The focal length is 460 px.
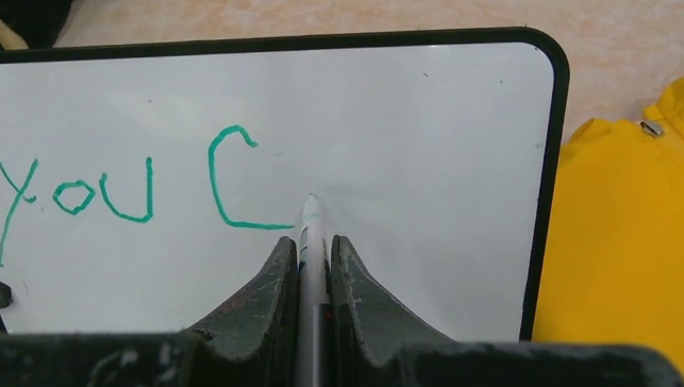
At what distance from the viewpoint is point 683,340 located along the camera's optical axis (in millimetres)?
260

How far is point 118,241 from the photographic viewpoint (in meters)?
0.23

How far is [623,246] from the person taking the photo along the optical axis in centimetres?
27.9

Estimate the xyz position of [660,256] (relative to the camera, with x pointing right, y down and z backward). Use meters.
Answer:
(0.192, 0.038, -0.281)

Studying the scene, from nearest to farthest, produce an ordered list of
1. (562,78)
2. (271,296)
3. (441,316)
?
(271,296), (562,78), (441,316)

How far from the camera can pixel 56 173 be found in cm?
22.1

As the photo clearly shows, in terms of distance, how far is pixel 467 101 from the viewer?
0.19 m

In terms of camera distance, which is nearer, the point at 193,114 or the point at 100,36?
the point at 193,114

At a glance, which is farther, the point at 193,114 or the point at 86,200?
the point at 86,200

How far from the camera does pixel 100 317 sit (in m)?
0.26

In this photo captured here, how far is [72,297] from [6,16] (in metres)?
0.35

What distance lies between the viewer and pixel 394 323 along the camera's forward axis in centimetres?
8.1

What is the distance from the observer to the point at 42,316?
0.26m

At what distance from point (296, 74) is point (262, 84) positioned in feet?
0.05

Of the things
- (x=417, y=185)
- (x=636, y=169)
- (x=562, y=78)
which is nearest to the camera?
(x=562, y=78)

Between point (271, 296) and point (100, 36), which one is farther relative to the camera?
point (100, 36)

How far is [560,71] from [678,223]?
178 mm

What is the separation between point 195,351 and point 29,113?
0.22 meters

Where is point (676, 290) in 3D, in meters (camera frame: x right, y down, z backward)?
(0.196, 0.057, -0.273)

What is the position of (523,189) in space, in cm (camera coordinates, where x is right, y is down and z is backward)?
(8.1, -0.2, -20.7)

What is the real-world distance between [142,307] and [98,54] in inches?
5.35

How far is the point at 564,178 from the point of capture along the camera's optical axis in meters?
0.29

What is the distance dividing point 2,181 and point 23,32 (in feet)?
1.04
